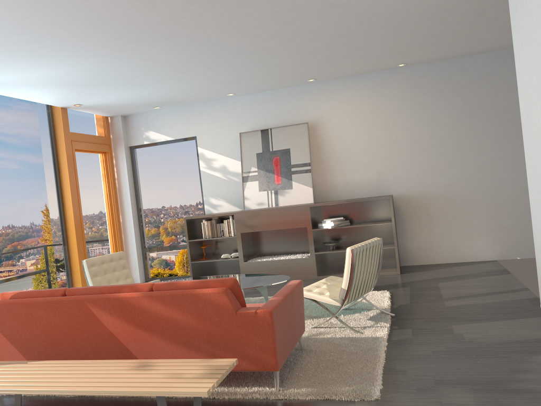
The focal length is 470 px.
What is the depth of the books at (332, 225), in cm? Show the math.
Edge pixels: (318, 225), (350, 223)
Physical span ~ 50.2 cm
Apparent span = sqrt((350 - 318)**2 + (225 - 223)**2) = 32 px
Distance = focal length * physical span / apparent span = 470 * 50.2 / 32 = 737.3 cm
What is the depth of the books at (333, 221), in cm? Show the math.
Edge pixels: (322, 221), (345, 220)
Physical span ~ 36.6 cm
Apparent span = sqrt((345 - 322)**2 + (221 - 220)**2) = 23 px
Distance = focal length * physical span / apparent span = 470 * 36.6 / 23 = 747.9 cm
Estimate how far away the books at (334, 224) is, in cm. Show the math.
Edge pixels: (318, 226), (349, 222)
Physical span ~ 50.4 cm
Apparent span = sqrt((349 - 318)**2 + (226 - 222)**2) = 31 px
Distance = focal length * physical span / apparent span = 470 * 50.4 / 31 = 764.1 cm
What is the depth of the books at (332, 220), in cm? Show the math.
Edge pixels: (322, 221), (344, 218)
Physical span ~ 35.8 cm
Apparent span = sqrt((344 - 322)**2 + (221 - 218)**2) = 22 px
Distance = focal length * physical span / apparent span = 470 * 35.8 / 22 = 764.8 cm
